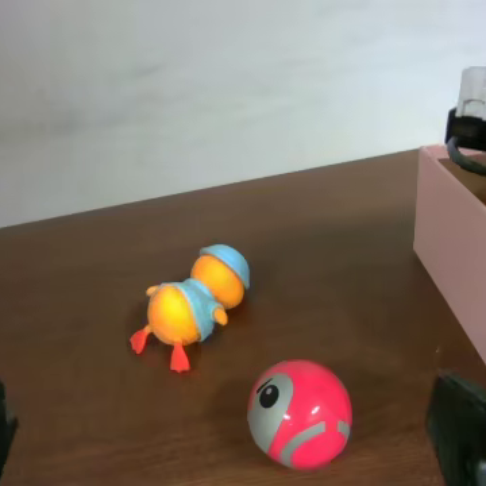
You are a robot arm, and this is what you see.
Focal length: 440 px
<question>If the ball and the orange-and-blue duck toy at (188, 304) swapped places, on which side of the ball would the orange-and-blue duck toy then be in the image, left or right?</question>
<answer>Right</answer>
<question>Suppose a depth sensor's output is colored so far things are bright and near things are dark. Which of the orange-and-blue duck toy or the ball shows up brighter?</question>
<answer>The orange-and-blue duck toy</answer>
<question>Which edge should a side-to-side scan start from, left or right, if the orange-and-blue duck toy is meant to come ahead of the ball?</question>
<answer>Left</answer>
